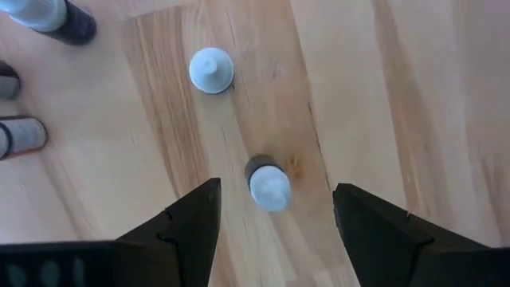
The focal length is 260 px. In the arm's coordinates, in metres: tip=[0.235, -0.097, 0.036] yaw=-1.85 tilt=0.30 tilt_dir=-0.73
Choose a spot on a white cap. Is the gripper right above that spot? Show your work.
White cap: at (269, 189)
Going straight down, the gripper lands at: (280, 190)
Error right in the picture ~ -0.006 m
Error up in the picture ~ 0.002 m
Picture right, in the arm's axes = (cos(yaw), sin(yaw)) = (cos(-1.85), sin(-1.85)) = (-0.276, -0.961)
Picture up, in the arm's axes = (-sin(yaw), cos(yaw)) = (0.961, -0.276)
Move = error right * picture right + error up * picture up = -0.006 * (-0.276, -0.961) + 0.002 * (0.961, -0.276) = (0.004, 0.005) m
New position = tip + move = (0.235, -0.097) + (0.004, 0.005) = (0.239, -0.092) m
Length of the move = sqrt(0.004**2 + 0.005**2) = 0.006 m
Lined up (within 0.02 m)? 0.006 < 0.02, so yes
